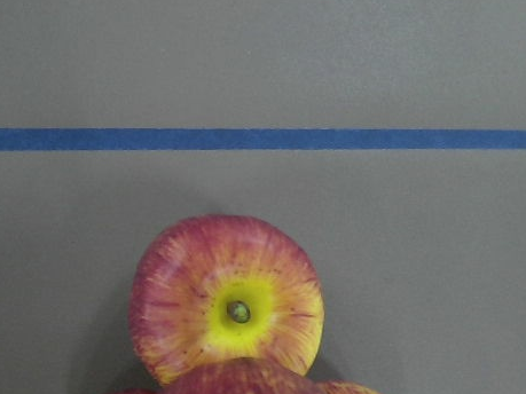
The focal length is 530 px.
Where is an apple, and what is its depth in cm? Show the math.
Position in the image: (228, 289)
Opposite edges: (129, 304), (320, 289)
Size in the image = √((320 - 129)² + (304 - 289)²) = 192 px
Actual size ≈ 6.7 cm
Depth = focal length × actual size / size in the image = 530 × 6.7 / 192 = 18.5 cm
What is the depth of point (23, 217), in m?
0.224
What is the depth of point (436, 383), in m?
0.245
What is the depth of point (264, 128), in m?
0.242
